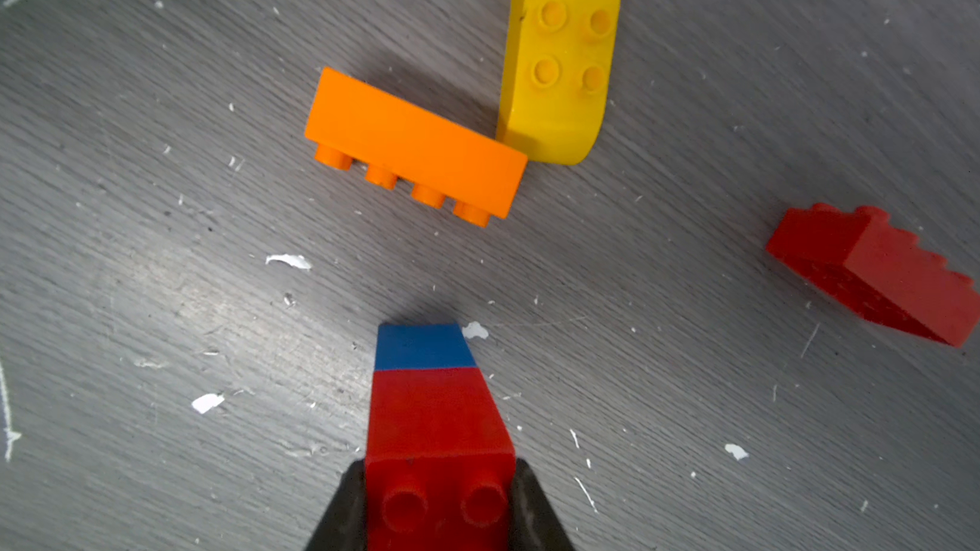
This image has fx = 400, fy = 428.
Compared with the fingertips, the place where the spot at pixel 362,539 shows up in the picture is lower.
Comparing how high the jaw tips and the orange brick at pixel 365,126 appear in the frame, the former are lower.
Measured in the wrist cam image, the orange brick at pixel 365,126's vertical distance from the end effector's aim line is 7 cm up.
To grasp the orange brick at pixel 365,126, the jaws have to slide left.
